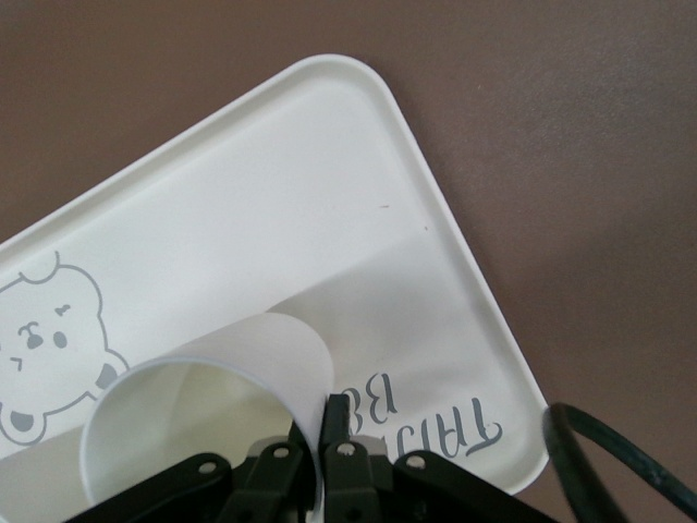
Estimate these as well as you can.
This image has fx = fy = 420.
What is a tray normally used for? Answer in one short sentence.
It is used for carrying or serving food, drinks and other small items.
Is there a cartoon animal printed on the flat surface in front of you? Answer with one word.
Yes
How far into the scene is the cup at (208, 414), counting from the camera in millimeters?
185 mm
I want the one farther from the camera, the surface at (310, 309) or the surface at (369, 469).
The surface at (310, 309)
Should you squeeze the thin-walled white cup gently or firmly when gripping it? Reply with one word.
Gently
Depth estimate for the tray at (327, 196), please. I need it in millimeters.
206 mm
How far is the surface at (590, 199) away from the surface at (467, 83) in millimeters?
78 mm
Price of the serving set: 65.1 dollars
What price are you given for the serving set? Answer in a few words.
65.1 dollars
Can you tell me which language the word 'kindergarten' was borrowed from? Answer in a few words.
From German
